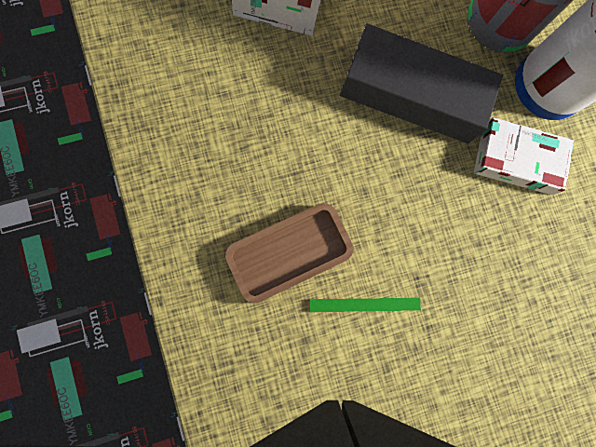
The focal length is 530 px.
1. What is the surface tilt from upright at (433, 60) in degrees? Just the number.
90
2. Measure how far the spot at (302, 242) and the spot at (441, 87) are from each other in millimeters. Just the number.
171
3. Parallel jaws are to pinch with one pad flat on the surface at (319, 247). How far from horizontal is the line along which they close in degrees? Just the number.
90
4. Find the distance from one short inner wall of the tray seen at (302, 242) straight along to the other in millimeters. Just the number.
87
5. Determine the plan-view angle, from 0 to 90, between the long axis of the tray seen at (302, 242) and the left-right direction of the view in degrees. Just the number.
26
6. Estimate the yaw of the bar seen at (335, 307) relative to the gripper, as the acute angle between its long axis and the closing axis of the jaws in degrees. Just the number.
2
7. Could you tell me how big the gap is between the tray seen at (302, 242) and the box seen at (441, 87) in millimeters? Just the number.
98
